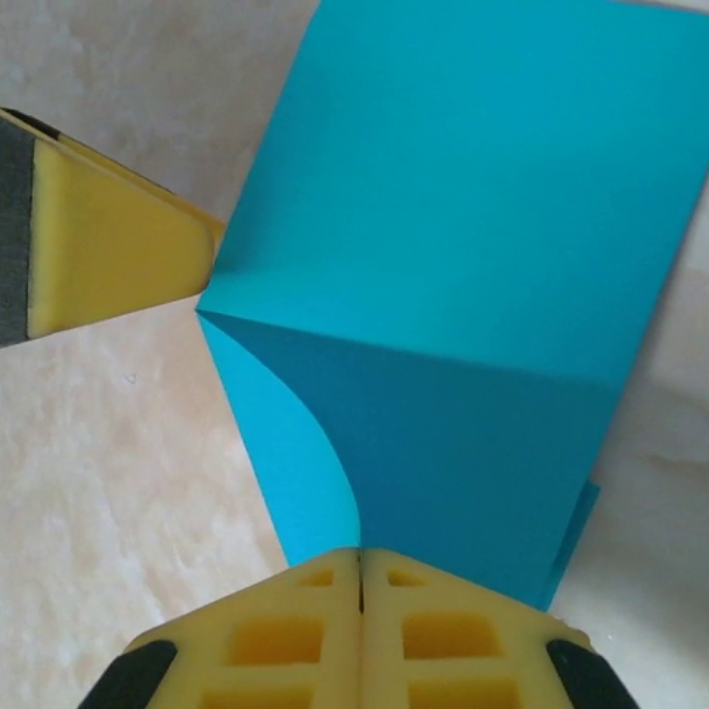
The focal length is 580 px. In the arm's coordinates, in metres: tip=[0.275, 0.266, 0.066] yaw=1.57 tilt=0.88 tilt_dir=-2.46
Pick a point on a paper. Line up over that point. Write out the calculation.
Paper: pixel (458, 228)
Going straight down, the gripper lands at: (462, 554)
Offset right in the picture ~ 0.003 m
Offset up in the picture ~ 0.071 m
Picture right, in the arm's axes = (cos(yaw), sin(yaw)) = (cos(1.57), sin(1.57)) = (0.001, 1.000)
Picture up, in the arm's axes = (-sin(yaw), cos(yaw)) = (-1.000, 0.001)
Move = offset right * picture right + offset up * picture up = 0.003 * (0.001, 1.000) + 0.071 * (-1.000, 0.001) = (-0.071, 0.003) m
New position = tip + move = (0.275, 0.266) + (-0.071, 0.003) = (0.204, 0.269) m
Distance to move = sqrt((-0.071)**2 + 0.003**2) = 0.071 m
Lined up already (within 0.02 m)? 0.071 >= 0.02, so no
